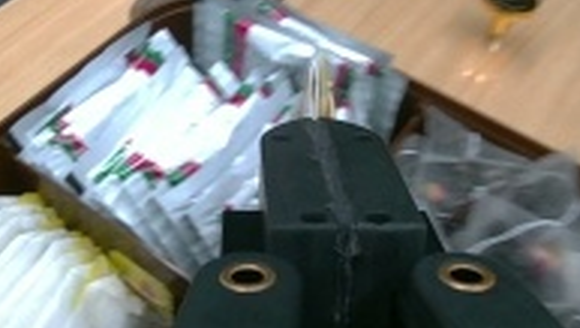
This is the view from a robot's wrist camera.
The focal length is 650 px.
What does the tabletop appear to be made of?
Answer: Light-coloured wood
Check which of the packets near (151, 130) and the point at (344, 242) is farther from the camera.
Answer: The packets near (151, 130).
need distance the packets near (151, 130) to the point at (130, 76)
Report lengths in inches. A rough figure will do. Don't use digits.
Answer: One inch.
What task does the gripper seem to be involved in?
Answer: Picking or sorting small packets
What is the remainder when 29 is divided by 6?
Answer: The remainder is 5.
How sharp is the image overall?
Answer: The image is rather blurry and low in resolution.
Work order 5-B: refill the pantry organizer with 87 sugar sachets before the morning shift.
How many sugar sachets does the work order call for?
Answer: The work order calls for 87 sugar sachets.
